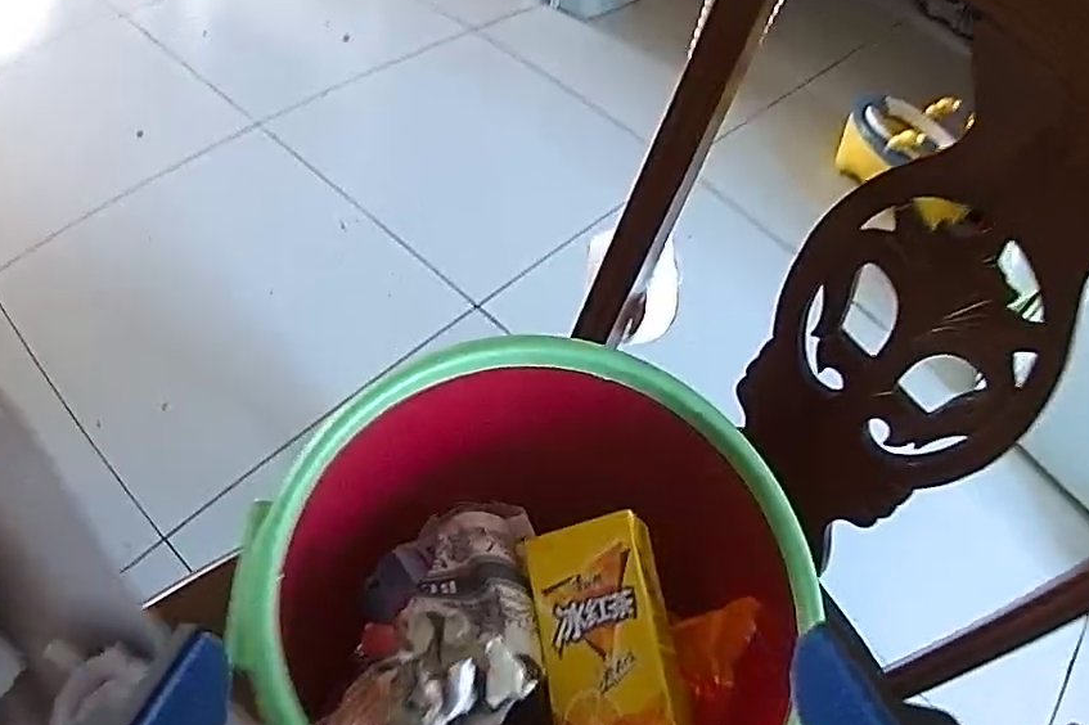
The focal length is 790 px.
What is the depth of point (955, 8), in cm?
228.4
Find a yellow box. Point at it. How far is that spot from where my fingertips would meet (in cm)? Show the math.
Where the fingertips would meet: at (513, 624), depth: about 13.1 cm
Yellow box: at (617, 692), depth: about 34.0 cm
Ahead = object depth - fingertip depth = 34.0 - 13.1 = 20.9 cm
Right of the fingertips: about 4.7 cm
Down from the fingertips: about 8.9 cm
Straight-line distance = sqrt(ahead^2 + right^2 + down^2) = sqrt(20.9^2 + 4.7^2 + 8.9^2) = 23.2 cm
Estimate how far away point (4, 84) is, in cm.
137.6
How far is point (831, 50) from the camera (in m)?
2.00
